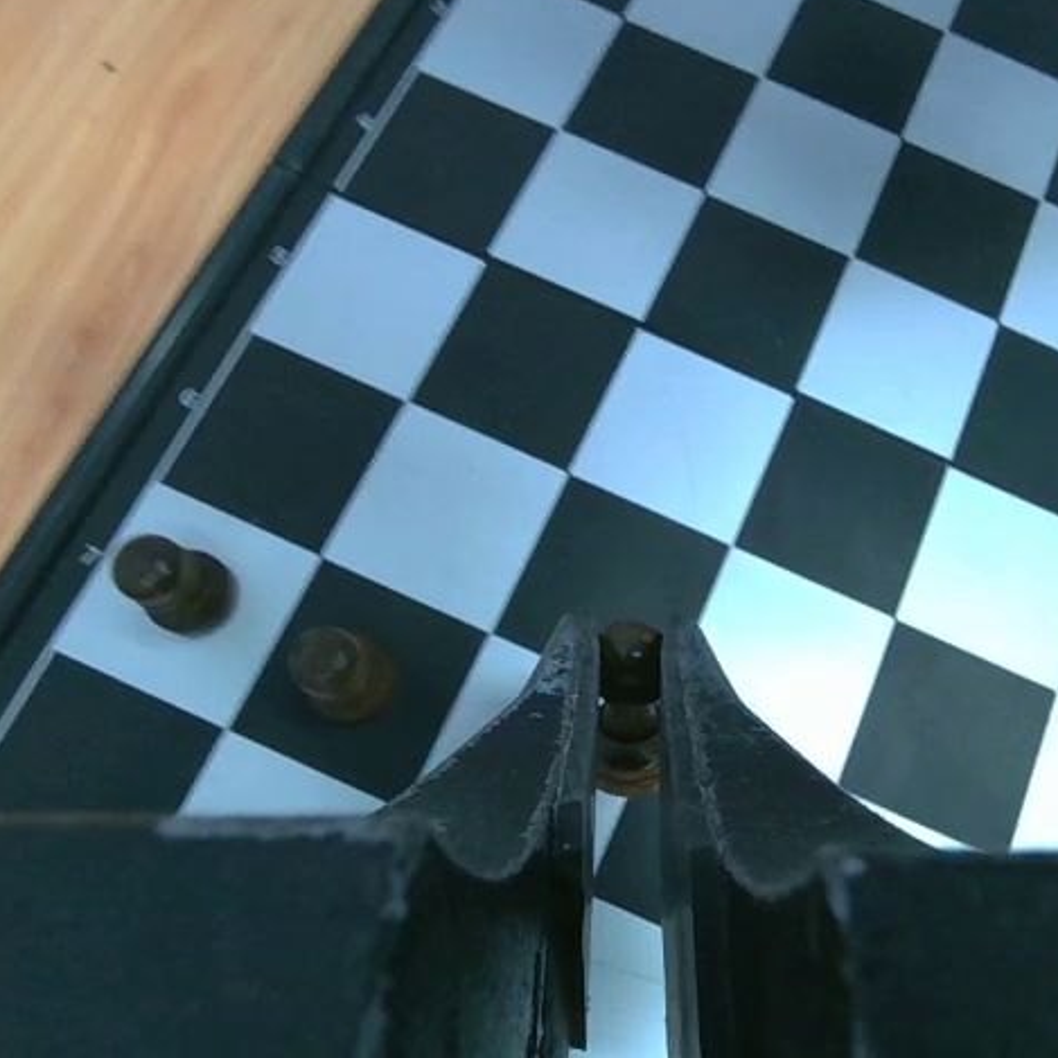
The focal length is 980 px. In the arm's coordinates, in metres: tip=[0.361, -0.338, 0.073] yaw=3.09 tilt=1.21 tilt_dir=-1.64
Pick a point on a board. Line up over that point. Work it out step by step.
Board: pixel (1025, 427)
Going straight down, the gripper lands at: (624, 681)
Error right in the image ≈ 0.084 m
Error up in the image ≈ 0.056 m
Image right, in the arm's axes = (cos(yaw), sin(yaw)) = (cos(3.09), sin(3.09)) = (-0.999, 0.052)
Image up, in the arm's axes = (-sin(yaw), cos(yaw)) = (-0.052, -0.999)
Move = error right · image right + error up · image up = 0.084 · (-0.999, 0.052) + 0.056 · (-0.052, -0.999) = (-0.087, -0.052) m
Goal = tip + move = (0.361, -0.338) + (-0.087, -0.052) = (0.274, -0.390) m
Length of the move = √((-0.087)² + (-0.052)²) = 0.101 m
Lined up to begin with (within 0.02 m)? 0.101 ≥ 0.02, so no
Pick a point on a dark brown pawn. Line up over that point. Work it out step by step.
Dark brown pawn: pixel (632, 702)
Going straight down, the gripper lands at: (624, 681)
Error right in the image ≈ -0.001 m
Error up in the image ≈ -0.011 m
Image right, in the arm's axes = (cos(yaw), sin(yaw)) = (cos(3.09), sin(3.09)) = (-0.999, 0.052)
Image up, in the arm's axes = (-sin(yaw), cos(yaw)) = (-0.052, -0.999)
Move = error right · image right + error up · image up = -0.001 · (-0.999, 0.052) + (-0.011) · (-0.052, -0.999) = (0.002, 0.011) m
Goal = tip + move = (0.361, -0.338) + (0.002, 0.011) = (0.363, -0.327) m
Length of the move = √(0.002² + 0.011²) = 0.011 m
Lined up to begin with (within 0.02 m)? 0.011 < 0.02, so yes
